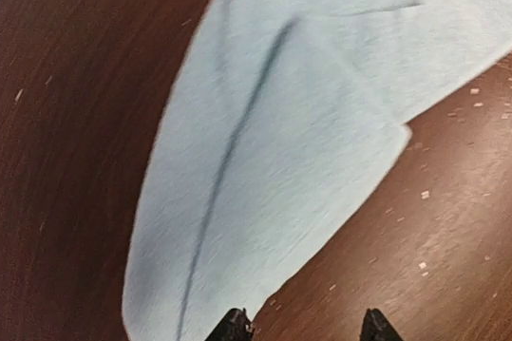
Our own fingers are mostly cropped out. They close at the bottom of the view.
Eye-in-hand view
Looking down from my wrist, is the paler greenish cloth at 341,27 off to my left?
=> No
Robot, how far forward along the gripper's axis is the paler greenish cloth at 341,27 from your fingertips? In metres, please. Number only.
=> 0.166
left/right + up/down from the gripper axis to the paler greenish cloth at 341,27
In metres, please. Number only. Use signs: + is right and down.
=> 0.026, -0.085
